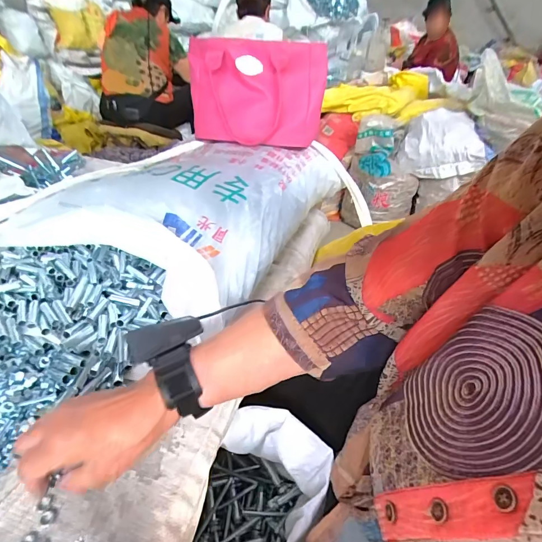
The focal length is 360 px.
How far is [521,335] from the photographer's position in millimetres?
213

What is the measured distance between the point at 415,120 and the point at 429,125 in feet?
0.243

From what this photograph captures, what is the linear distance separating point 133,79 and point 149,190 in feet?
5.256

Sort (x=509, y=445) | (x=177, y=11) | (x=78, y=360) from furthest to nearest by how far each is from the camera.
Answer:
(x=177, y=11)
(x=78, y=360)
(x=509, y=445)

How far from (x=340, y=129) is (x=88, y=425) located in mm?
1832

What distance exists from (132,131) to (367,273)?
6.339ft

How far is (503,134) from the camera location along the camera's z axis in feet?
5.122

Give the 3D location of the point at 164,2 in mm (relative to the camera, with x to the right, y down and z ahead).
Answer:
(-507, -1277, 1736)

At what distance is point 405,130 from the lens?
1768 millimetres

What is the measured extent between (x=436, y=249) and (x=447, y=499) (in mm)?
164

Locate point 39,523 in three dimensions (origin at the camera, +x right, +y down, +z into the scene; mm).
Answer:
(-210, 229, 324)

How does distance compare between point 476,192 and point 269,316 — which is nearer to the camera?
point 476,192

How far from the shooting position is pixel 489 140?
157.6 centimetres

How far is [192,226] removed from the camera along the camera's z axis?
548 millimetres

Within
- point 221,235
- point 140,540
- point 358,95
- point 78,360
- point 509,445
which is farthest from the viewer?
point 358,95

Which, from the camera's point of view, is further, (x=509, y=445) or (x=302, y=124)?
(x=302, y=124)

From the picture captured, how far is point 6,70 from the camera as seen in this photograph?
215.2 centimetres

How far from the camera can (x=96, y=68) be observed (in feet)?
7.624

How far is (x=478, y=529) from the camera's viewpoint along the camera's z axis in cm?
19.3

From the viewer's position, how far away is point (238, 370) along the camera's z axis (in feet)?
1.139

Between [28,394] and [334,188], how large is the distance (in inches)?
29.46

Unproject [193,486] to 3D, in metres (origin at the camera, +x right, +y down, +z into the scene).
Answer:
(-0.078, 0.218, 0.360)

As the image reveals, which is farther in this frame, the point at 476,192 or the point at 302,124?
the point at 302,124
